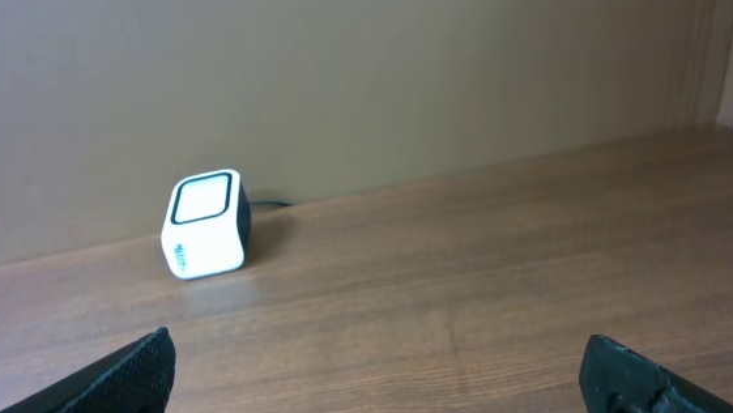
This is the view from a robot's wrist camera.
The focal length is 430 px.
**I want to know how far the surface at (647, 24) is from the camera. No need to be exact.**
Estimated at 56 cm.

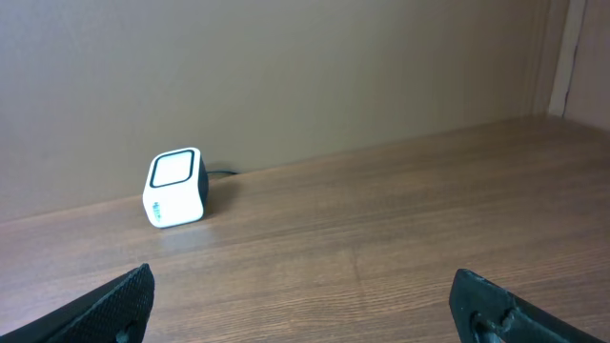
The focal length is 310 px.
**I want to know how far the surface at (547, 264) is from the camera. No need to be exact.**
Estimated at 31 cm.

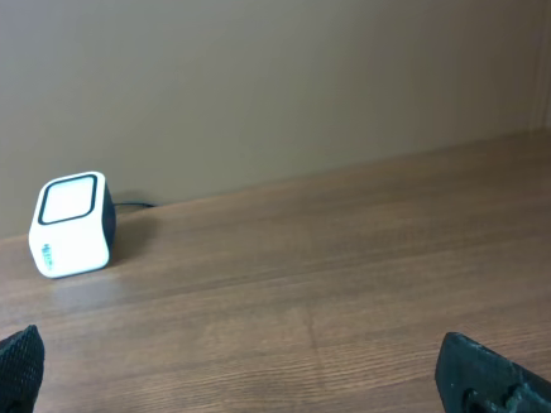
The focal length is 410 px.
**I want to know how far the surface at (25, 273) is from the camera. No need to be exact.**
Estimated at 50 cm.

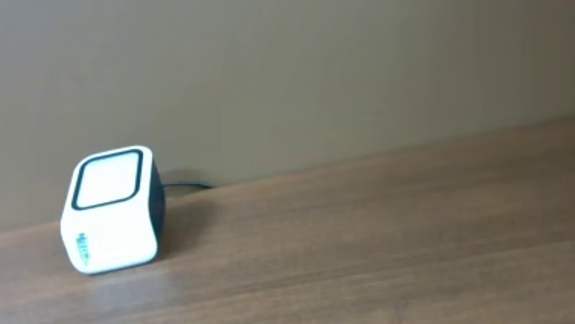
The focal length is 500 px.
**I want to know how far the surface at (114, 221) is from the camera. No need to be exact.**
Estimated at 49 cm.

